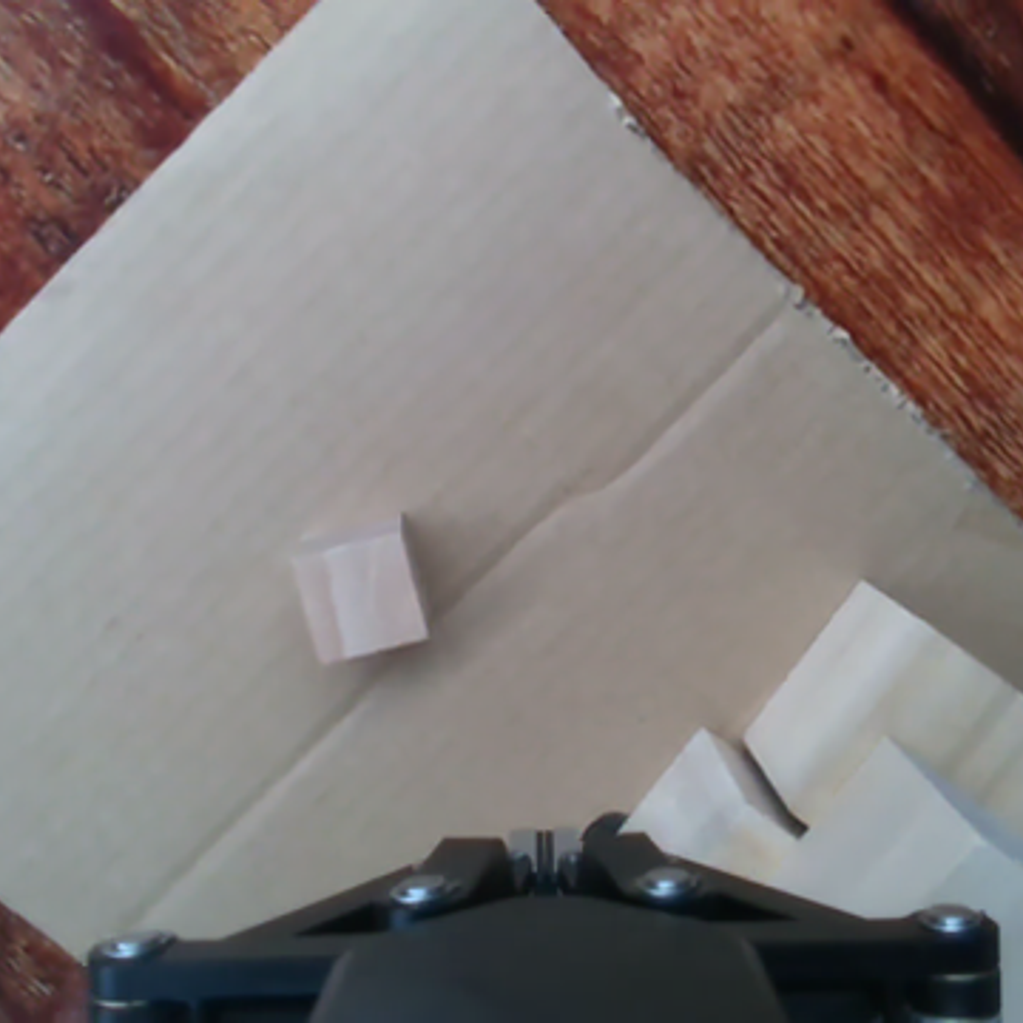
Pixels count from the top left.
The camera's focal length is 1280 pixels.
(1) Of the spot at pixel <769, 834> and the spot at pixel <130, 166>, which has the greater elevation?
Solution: spot at pixel <769, 834>
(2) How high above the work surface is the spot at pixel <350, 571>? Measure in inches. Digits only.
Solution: 1.5
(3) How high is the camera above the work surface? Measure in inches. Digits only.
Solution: 14.7
